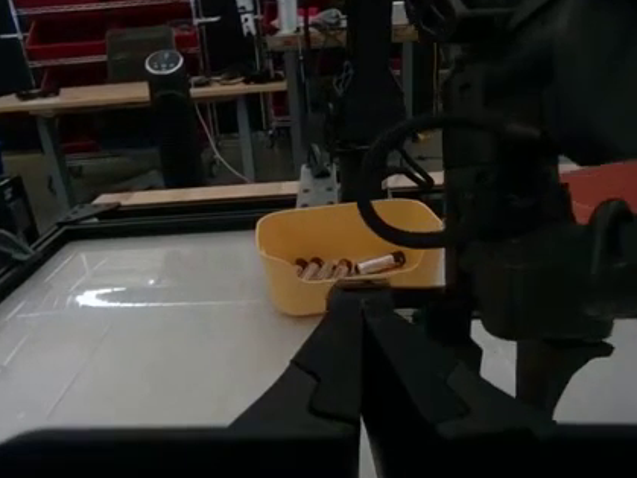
Question: Depth ordering question: point <63, 136> in front of point <503, 98> relative to the camera?
A) Yes B) No
Answer: B) No

Question: how far apart point <166, 264> and point <234, 399>
A) 23.4 centimeters B) 11.9 centimeters
Answer: A) 23.4 centimeters

Question: Calculate the distance from point <63, 136> to point <359, 61>.
A) 733.8 centimeters B) 337.0 centimeters
Answer: B) 337.0 centimeters

Question: What distance is point <166, 264> from the camera at?
A) 51.8 centimeters B) 6.1 centimeters C) 12.5 centimeters D) 25.4 centimeters
Answer: A) 51.8 centimeters

Question: What's the as-the-crow-flies distance from point <503, 98> to point <350, 152>?
A) 17.7 centimeters B) 8.7 centimeters C) 74.3 centimeters D) 36.3 centimeters
Answer: D) 36.3 centimeters

Question: camera to point <350, 152> distance pls
A) 181.1 centimeters B) 100.4 centimeters C) 55.6 centimeters
Answer: C) 55.6 centimeters

Question: What distance is point <234, 399> from the camera at?
A) 131.2 centimeters B) 65.2 centimeters C) 32.4 centimeters
Answer: C) 32.4 centimeters

Question: Which is more close to camera, point <289, 174> or point <359, 61>?
A) point <359, 61> B) point <289, 174>
Answer: A) point <359, 61>

